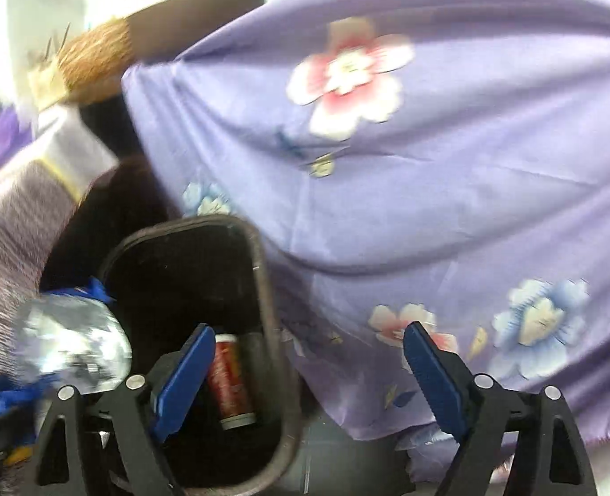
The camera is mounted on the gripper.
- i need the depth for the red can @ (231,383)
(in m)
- 0.421 meters.
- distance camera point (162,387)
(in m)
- 0.071 meters.
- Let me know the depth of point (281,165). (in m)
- 0.378 meters.
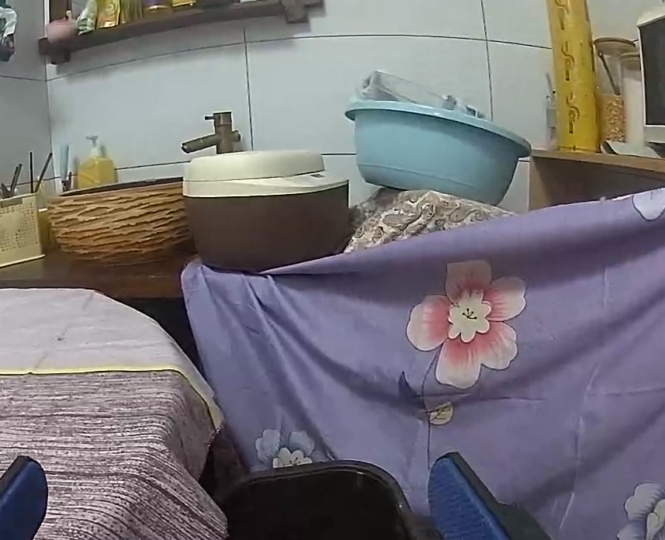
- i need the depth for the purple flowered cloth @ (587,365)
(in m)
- 0.466 meters.
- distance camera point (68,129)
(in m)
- 1.151 meters.
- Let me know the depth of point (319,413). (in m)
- 0.668 meters.
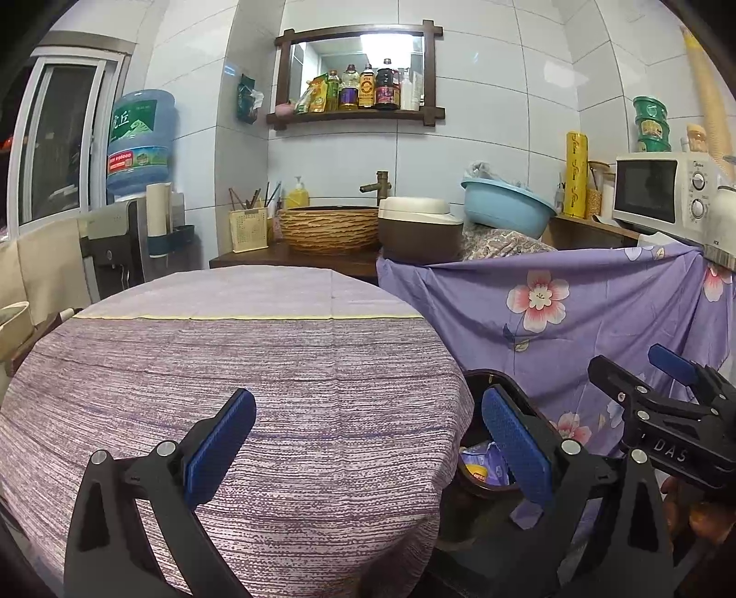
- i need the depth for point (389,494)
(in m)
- 0.175 meters.
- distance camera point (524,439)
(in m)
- 0.072 meters.
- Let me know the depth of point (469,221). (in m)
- 0.906 meters.
